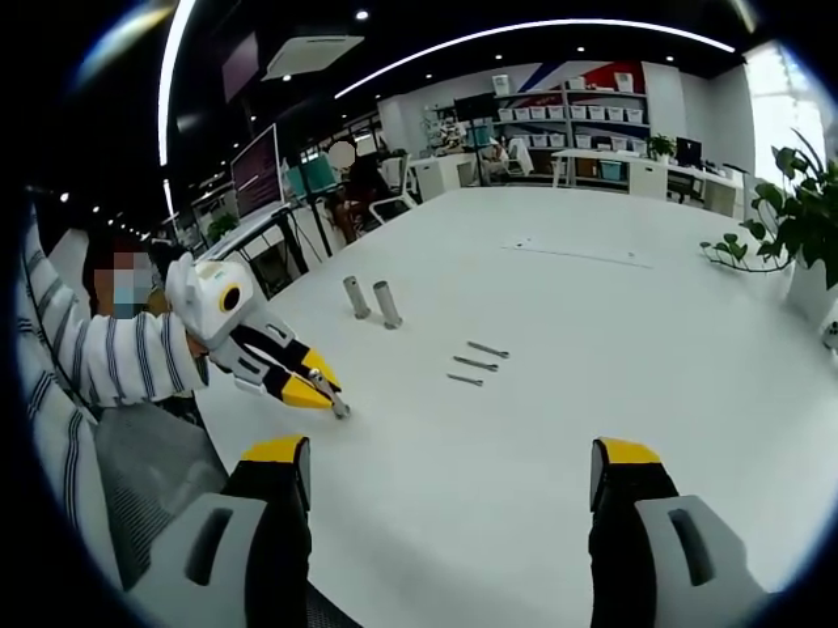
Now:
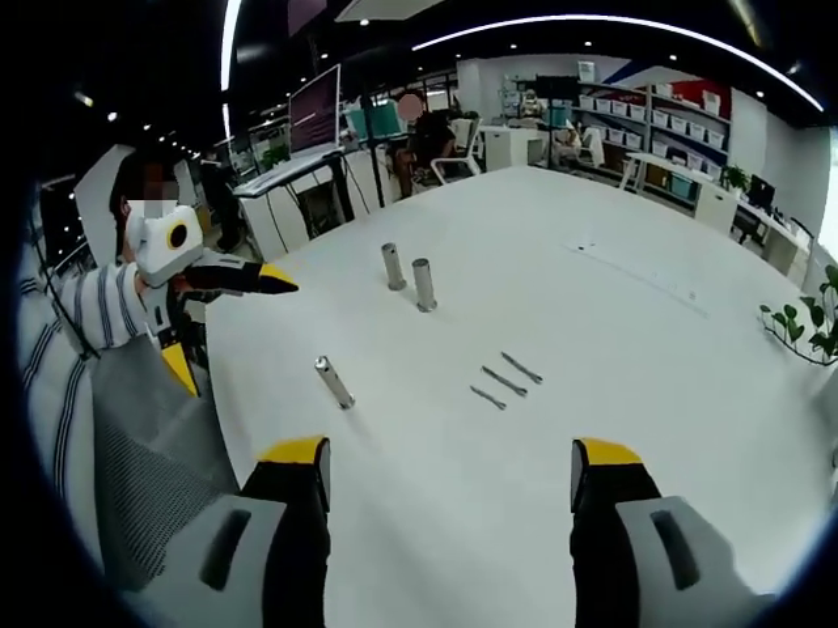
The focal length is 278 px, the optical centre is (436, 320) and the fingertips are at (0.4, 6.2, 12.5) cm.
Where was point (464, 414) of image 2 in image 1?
[444, 400]
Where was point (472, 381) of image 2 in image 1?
[446, 370]
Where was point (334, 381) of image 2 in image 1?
[328, 391]
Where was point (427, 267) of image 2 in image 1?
[387, 288]
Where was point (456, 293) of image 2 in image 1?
[416, 311]
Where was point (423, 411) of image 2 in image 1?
[410, 404]
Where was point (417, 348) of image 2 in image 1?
[392, 358]
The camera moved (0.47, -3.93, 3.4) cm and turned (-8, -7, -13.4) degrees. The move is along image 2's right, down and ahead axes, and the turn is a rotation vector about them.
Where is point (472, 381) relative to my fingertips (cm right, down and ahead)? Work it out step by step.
Same point in image 1: (446, 370)
Lens distortion: small
Without the rotation = (446, 370) rotated by (8, 7, 13.4) degrees = (472, 336)
Disparity in y = 336 - 381 = -45 px
Pixels from centre = 336 - 320 = 16 px
Depth = (focal length * move down - pixels from centre * move ahead) / disparity = (278 * (-3.93) - 16 * 3.4) / (-45) = (-1092.54 - 54.4) / (-45) = -1146.94 / (-45) = 25.5 cm
Right of the camera ≈ 3.3 cm
Down from the camera ≈ 5.7 cm
From the fingertips = (right, down, depth) - fingertips = (3.3, 5.7, 25.5) - (0.4, 6.2, 12.5) = (2.9, -0.5, 13.0) cm
Would the fingertips close on that exact spot? no
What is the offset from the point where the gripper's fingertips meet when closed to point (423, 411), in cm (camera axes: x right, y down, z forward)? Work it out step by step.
Same point in image 1: (410, 404)
Lens distortion: small
Without the rotation = (410, 404) rotated by (8, 7, 13.4) degrees = (430, 359)
Disparity in y = 359 - 411 = -52 px
Pixels from centre = 359 - 320 = 39 px
Depth = (focal length * move down - pixels from centre * move ahead) / disparity = (278 * (-3.93) - 39 * 3.4) / (-52) = (-1092.54 - 132.6) / (-52) = -1225.14 / (-52) = 23.6 cm
Right of the camera ≈ -1.1 cm
Down from the camera ≈ 8.0 cm
From the fingertips = (right, down, depth) - fingertips = (-1.1, 8.0, 23.6) - (0.4, 6.2, 12.5) = (-1.5, 1.8, 11.1) cm
Would the fingertips close on that exact spot? no
